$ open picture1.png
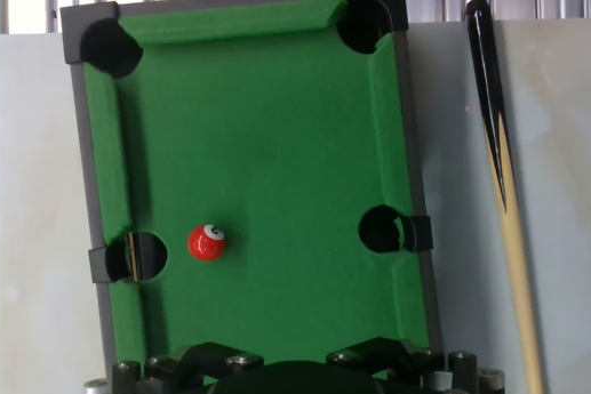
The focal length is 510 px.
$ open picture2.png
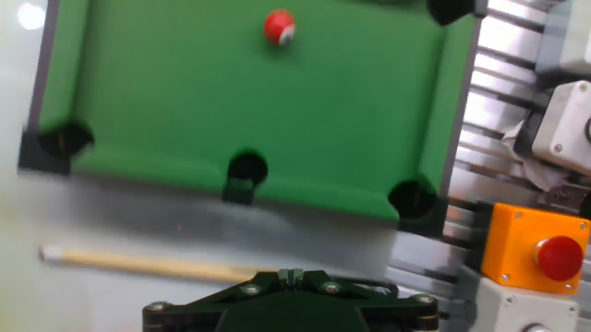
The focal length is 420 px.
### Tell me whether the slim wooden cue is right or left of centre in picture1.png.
right

